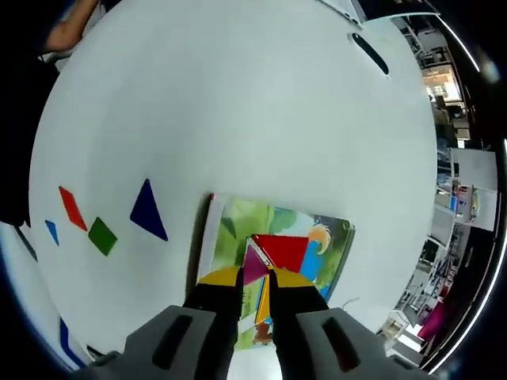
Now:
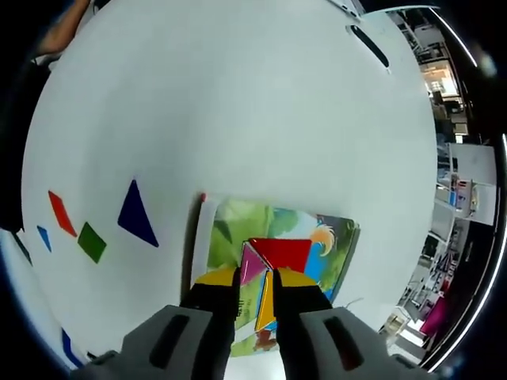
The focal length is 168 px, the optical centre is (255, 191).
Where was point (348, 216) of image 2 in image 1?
[344, 217]
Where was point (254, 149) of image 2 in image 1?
[258, 153]
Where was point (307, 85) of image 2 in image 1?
[309, 93]
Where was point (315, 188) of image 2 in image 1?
[313, 190]
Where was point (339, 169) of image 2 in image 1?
[336, 173]
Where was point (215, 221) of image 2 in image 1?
[222, 218]
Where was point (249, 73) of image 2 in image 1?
[255, 82]
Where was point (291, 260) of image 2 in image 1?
[289, 256]
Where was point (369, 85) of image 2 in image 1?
[369, 91]
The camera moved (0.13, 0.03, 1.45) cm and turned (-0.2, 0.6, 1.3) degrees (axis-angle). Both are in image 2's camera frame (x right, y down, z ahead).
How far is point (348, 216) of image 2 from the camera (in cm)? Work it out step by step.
Match in image 1: (344, 217)
Lens distortion: too large to triangulate
Depth by eye ≈ 18.8 cm
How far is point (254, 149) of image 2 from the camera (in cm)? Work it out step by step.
Match in image 1: (258, 153)
Lens distortion: small
Corrected for the turn = (258, 153) rotated by (0.2, -0.6, -1.3) degrees = (255, 152)
Shift in y = 152 − 149 = 3 px, too small to triangulate
Depth by eye ≈ 13.9 cm
